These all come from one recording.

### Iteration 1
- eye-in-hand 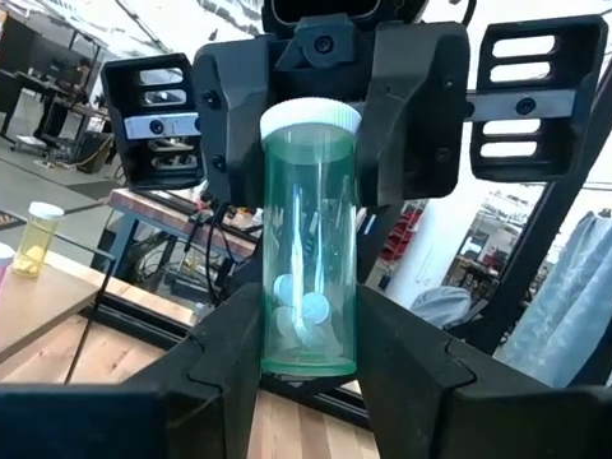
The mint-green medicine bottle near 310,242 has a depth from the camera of 0.11 metres.

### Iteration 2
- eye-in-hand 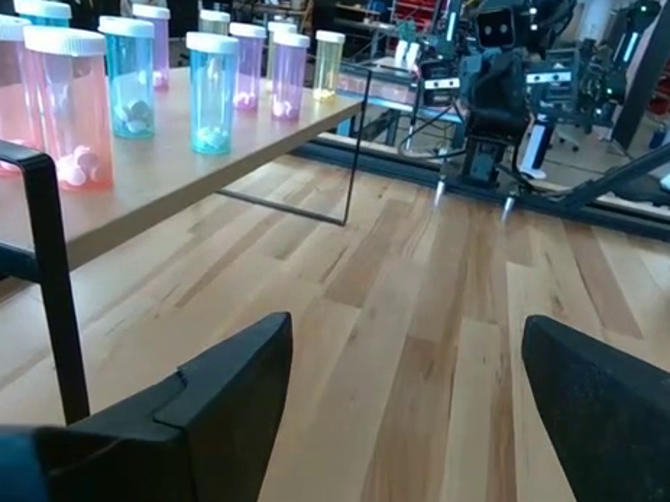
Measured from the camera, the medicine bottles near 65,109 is 0.19 metres away.
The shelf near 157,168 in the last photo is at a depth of 0.24 metres.
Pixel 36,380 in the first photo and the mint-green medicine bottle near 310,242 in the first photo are 0.47 metres apart.
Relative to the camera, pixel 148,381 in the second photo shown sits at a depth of 0.31 metres.
